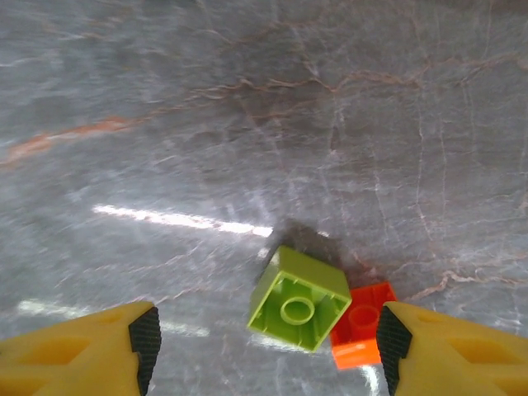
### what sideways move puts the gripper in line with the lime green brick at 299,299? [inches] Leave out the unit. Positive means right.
0.5

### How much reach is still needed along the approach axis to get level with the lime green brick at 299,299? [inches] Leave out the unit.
1.1

